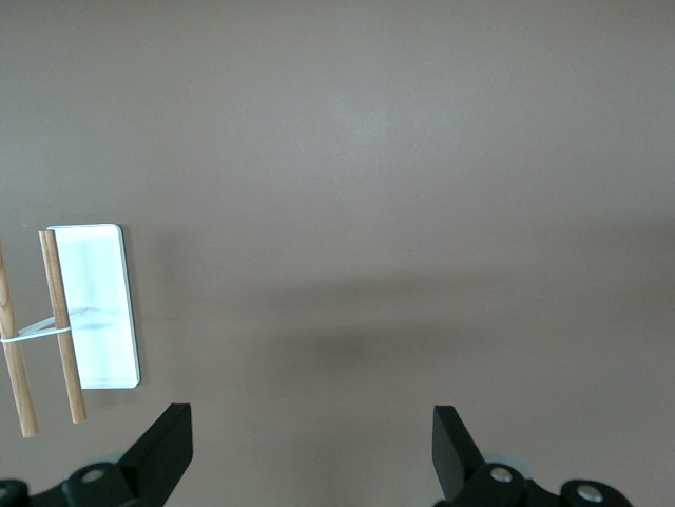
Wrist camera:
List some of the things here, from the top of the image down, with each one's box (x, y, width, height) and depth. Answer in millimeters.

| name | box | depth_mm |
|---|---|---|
| white rectangular board | [49, 224, 91, 165] | 571 |
| wooden stick | [39, 230, 47, 194] | 467 |
| wooden stick | [0, 247, 38, 190] | 463 |

